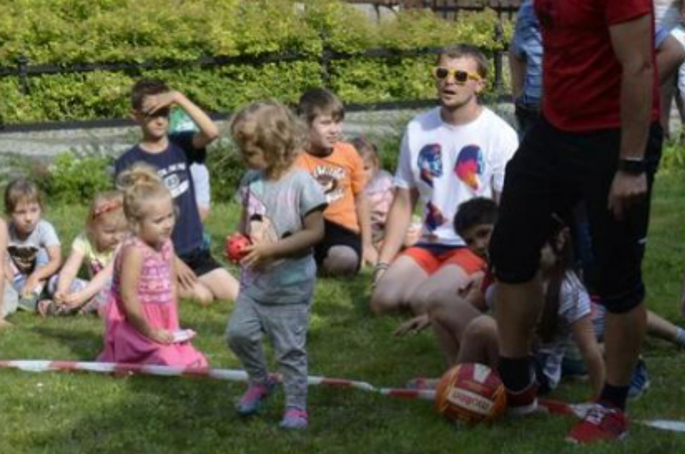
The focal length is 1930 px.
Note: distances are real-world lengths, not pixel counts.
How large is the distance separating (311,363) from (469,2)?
14.5 meters

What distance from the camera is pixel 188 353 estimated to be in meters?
8.66

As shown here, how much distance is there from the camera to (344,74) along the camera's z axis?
599 inches

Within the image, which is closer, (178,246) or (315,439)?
(315,439)

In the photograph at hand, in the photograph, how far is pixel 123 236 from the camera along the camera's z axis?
33.0 feet

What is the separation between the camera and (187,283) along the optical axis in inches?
399

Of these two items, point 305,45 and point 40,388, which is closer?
point 40,388

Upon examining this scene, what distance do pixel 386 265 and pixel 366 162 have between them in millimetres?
1685

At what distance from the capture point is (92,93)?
46.6 feet

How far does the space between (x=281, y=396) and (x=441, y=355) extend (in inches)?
45.3

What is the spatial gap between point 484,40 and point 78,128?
361cm

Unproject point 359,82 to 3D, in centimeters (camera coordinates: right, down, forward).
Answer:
(14, -115, 1530)

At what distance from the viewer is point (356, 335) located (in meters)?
9.38

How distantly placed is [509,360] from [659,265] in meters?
3.72

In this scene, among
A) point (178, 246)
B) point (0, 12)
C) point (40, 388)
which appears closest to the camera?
point (40, 388)

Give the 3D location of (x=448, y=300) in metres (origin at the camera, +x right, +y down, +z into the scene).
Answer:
(0.45, 0.31, 8.27)

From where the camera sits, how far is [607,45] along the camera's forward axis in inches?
269

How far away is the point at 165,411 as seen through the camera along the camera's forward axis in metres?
7.81

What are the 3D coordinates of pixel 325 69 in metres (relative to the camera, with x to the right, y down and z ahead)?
(-0.14, -1.24, 15.16)

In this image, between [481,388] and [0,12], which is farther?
[0,12]

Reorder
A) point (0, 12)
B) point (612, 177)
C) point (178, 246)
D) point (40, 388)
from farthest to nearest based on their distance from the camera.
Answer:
1. point (0, 12)
2. point (178, 246)
3. point (40, 388)
4. point (612, 177)

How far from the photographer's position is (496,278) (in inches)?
284

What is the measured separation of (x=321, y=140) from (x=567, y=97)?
147 inches
